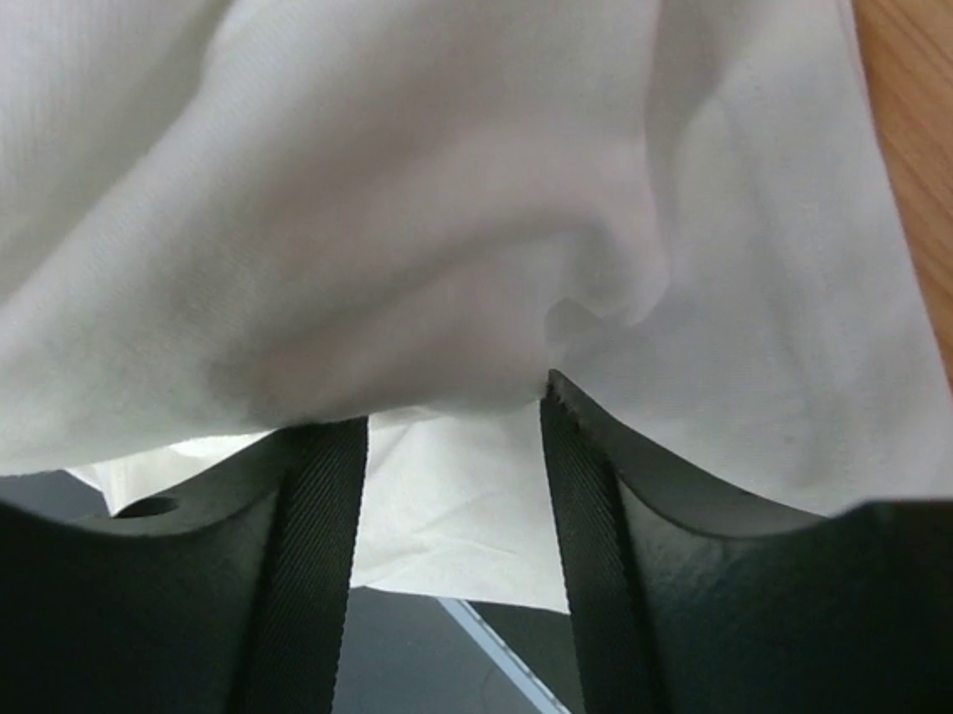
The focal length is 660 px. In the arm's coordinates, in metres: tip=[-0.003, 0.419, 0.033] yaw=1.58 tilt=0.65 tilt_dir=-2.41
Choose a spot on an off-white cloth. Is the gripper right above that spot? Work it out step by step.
Off-white cloth: at (413, 209)
Spot straight below the gripper: (484, 367)
Gap right in the image ≈ 0.009 m (measured parallel to the ground, though from here the point appears left of the landing spot)
Gap up in the image ≈ 0.051 m
Image right, in the arm's axes = (cos(yaw), sin(yaw)) = (cos(1.58), sin(1.58)) = (-0.009, 1.000)
Image up, in the arm's axes = (-sin(yaw), cos(yaw)) = (-1.000, -0.009)
Move = gap right × image right + gap up × image up = 0.009 × (-0.009, 1.000) + 0.051 × (-1.000, -0.009) = (-0.051, 0.009) m
Goal = tip + move = (-0.003, 0.419) + (-0.051, 0.009) = (-0.054, 0.428) m
Length of the move = √((-0.051)² + 0.009²) = 0.052 m
Lined up (within 0.02 m)? 0.052 ≥ 0.02, so no
